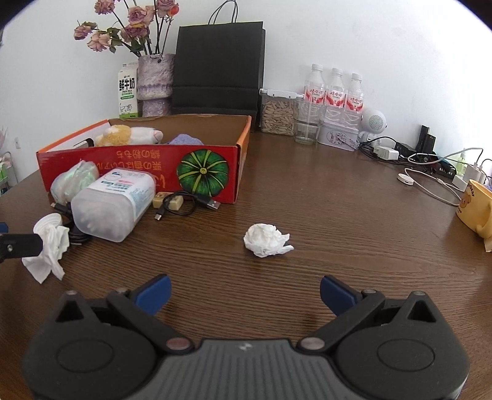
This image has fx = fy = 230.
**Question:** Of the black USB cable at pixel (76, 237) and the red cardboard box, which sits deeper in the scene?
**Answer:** The red cardboard box.

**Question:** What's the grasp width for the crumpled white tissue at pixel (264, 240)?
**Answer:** 2.8 cm.

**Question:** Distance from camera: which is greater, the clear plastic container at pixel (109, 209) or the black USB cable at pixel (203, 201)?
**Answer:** The black USB cable.

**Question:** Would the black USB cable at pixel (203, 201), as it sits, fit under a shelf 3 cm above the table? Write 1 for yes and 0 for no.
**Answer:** 1

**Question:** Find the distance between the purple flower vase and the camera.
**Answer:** 53.9 cm.

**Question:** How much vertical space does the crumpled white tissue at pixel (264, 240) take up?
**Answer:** 2.3 cm.

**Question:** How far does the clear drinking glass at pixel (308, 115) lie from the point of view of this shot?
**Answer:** 52.9 cm.

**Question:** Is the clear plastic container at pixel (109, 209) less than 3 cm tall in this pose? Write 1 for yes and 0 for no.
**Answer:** 0

